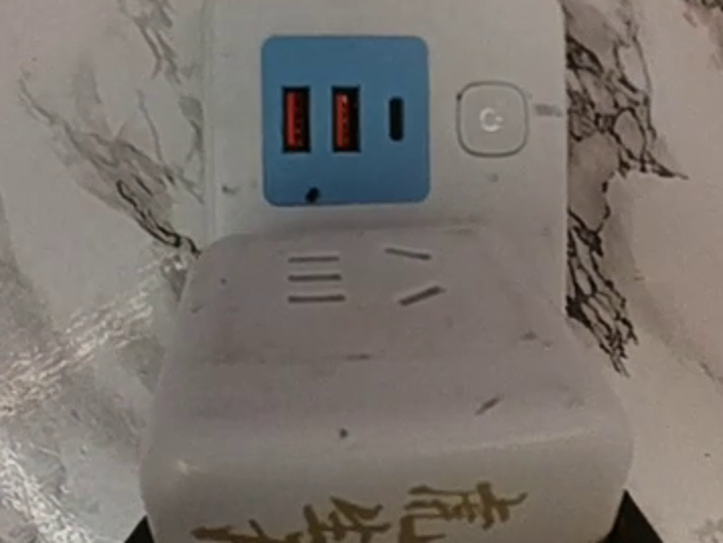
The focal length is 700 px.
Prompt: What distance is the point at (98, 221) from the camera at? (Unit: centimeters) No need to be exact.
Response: 16

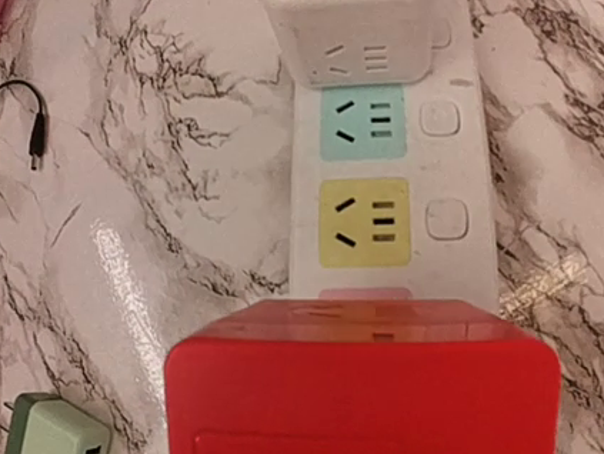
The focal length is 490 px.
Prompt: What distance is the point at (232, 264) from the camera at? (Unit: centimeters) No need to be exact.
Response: 22

